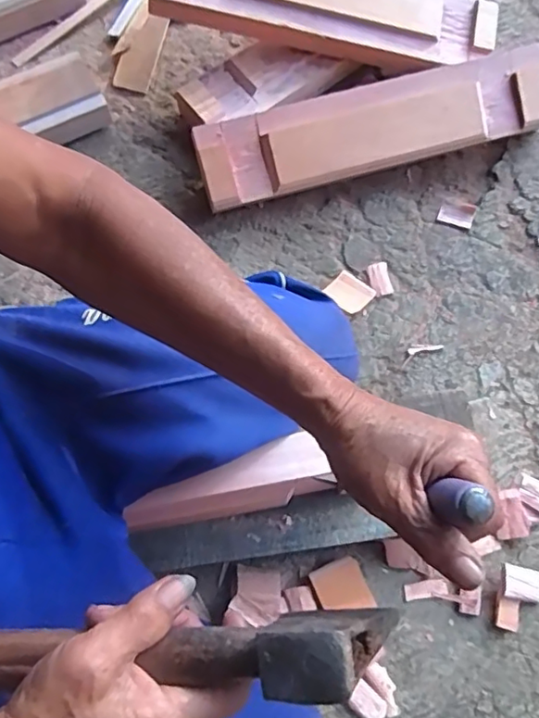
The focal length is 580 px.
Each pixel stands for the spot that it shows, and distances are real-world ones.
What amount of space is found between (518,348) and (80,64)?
0.747 m

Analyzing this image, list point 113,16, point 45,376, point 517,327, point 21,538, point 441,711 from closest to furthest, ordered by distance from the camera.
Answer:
1. point 21,538
2. point 45,376
3. point 441,711
4. point 517,327
5. point 113,16

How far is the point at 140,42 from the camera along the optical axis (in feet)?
3.015

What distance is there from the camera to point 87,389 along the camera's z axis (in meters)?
0.452

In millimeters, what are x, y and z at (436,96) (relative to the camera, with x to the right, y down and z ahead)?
(226, -356, 795)

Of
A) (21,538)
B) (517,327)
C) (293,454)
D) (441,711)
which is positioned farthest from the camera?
(517,327)

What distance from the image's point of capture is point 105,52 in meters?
0.919

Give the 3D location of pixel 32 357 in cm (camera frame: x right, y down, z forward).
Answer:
(-18.5, -0.1, 44.5)

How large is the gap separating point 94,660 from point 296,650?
0.337ft

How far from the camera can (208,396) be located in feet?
1.588

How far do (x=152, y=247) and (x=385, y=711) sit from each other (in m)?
0.546

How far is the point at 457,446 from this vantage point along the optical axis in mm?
332

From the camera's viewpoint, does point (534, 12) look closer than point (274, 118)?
No

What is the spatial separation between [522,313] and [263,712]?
57.6 cm

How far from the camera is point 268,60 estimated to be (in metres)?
0.857

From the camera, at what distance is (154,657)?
0.308 metres

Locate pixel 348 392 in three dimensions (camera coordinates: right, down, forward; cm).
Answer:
(5.0, 2.1, 36.8)

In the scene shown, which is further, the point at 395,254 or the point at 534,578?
the point at 395,254

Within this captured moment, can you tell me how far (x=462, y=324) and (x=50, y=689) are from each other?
64.7 centimetres

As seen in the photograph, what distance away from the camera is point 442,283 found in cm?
79.8

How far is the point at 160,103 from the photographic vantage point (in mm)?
903

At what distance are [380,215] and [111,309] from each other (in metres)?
0.547

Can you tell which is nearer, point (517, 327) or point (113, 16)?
point (517, 327)
